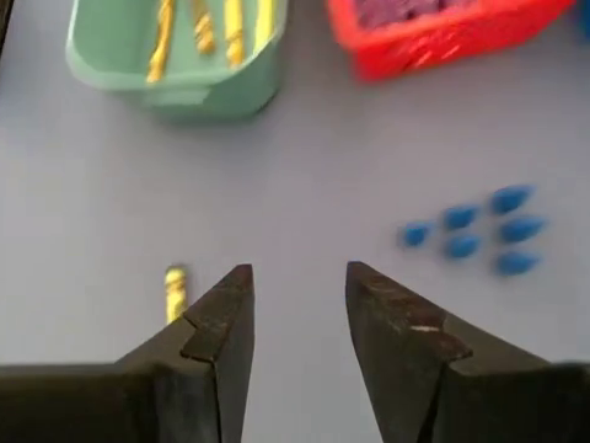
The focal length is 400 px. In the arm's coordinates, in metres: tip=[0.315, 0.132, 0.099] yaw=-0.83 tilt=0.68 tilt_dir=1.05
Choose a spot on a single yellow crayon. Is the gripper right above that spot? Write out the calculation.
Single yellow crayon: at (176, 293)
Going straight down, the gripper lands at: (328, 312)
Error right in the image ≈ -0.079 m
Error up in the image ≈ 0.010 m
Image right, in the arm's axes = (cos(yaw), sin(yaw)) = (cos(-0.83), sin(-0.83)) = (0.675, -0.738)
Image up, in the arm's axes = (-sin(yaw), cos(yaw)) = (0.738, 0.675)
Move = error right × image right + error up × image up = -0.079 × (0.675, -0.738) + 0.010 × (0.738, 0.675) = (-0.046, 0.065) m
Target = tip + move = (0.315, 0.132) + (-0.046, 0.065) = (0.269, 0.197) m
Distance to move = √((-0.046)² + 0.065²) = 0.080 m
Lined up (within 0.02 m)? 0.080 ≥ 0.02, so no
